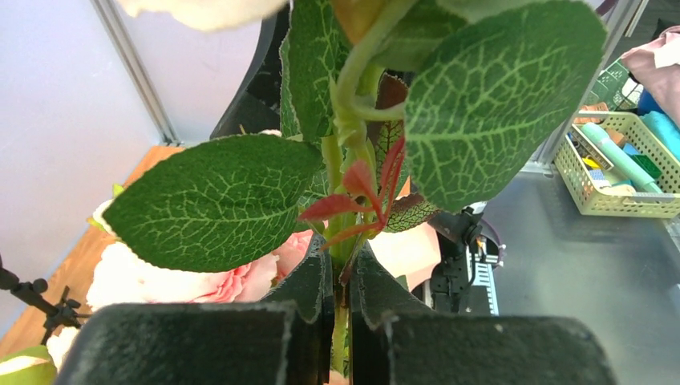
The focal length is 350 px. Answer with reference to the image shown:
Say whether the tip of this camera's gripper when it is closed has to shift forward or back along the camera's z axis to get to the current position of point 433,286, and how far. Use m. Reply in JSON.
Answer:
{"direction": "forward", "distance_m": 0.493}

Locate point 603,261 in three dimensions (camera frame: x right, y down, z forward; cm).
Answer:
(50.8, 13.1, 67.8)

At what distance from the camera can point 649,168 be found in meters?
0.781

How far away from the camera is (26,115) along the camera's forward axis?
0.617 m

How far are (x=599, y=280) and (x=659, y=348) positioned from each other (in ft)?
0.426

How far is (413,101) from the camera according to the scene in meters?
0.063

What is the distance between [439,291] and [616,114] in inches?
26.76

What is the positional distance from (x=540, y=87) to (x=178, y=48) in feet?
2.990

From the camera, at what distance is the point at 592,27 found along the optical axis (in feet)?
0.207

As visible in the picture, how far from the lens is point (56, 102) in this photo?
0.670 metres

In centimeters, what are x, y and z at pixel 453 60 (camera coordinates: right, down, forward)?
(1.9, -2.4, 6.1)

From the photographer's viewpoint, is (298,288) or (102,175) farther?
(102,175)

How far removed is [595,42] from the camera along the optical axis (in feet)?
0.214

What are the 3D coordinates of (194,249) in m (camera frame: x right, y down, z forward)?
(-0.038, 0.013, 0.086)

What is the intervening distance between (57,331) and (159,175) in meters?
0.699

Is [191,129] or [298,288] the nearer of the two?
[298,288]

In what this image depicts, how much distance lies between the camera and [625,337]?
57.9 cm

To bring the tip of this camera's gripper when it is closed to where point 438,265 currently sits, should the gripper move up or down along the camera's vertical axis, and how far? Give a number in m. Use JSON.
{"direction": "down", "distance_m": 0.117}

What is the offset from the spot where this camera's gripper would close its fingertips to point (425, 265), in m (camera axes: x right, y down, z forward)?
(0.148, 0.112, 0.491)

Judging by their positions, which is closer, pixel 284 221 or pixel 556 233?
pixel 284 221

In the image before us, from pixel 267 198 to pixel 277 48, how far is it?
7.58 inches

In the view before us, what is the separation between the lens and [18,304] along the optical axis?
62.8cm

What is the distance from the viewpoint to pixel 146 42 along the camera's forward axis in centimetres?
80.1

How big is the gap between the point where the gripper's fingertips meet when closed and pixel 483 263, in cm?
60.8

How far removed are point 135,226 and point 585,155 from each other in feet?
3.324

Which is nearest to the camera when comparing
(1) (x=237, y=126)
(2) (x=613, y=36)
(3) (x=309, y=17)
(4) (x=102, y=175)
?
(3) (x=309, y=17)

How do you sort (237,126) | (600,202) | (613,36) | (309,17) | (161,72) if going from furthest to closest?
(161,72)
(600,202)
(613,36)
(237,126)
(309,17)
